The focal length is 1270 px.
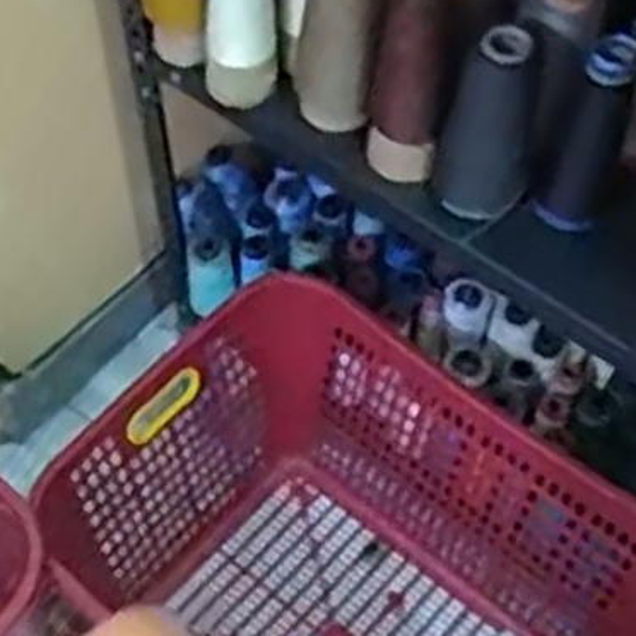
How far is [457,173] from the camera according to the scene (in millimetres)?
1061

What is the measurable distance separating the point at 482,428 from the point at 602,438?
0.395 ft

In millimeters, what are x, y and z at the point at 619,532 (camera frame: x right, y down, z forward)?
(293, 210, 1256)

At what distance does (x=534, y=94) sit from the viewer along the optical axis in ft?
3.404

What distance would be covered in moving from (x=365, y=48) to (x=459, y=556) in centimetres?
60.1

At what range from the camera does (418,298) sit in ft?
4.590

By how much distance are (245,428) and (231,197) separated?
27.9 cm

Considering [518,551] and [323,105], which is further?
[518,551]

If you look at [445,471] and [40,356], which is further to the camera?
[40,356]

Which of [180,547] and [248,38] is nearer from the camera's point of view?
[248,38]

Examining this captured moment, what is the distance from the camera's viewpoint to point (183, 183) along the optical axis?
4.803 ft

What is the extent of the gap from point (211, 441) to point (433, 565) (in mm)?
291

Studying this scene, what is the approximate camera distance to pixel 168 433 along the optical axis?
1.298 m

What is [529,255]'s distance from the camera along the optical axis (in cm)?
113.1

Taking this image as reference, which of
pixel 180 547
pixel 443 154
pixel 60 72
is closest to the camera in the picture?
pixel 443 154

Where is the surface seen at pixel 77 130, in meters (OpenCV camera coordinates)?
(-0.252, -0.196, 1.334)

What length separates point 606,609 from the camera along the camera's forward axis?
126.7 centimetres

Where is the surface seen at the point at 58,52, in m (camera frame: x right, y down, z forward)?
(-0.255, -0.261, 1.253)

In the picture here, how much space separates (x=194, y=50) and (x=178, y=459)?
1.410 feet

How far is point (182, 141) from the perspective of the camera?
1493 mm

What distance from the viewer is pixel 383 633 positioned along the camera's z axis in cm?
141.0

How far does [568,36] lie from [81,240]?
24.71 inches

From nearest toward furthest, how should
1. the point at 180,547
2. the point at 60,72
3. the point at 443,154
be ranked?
the point at 443,154 < the point at 60,72 < the point at 180,547
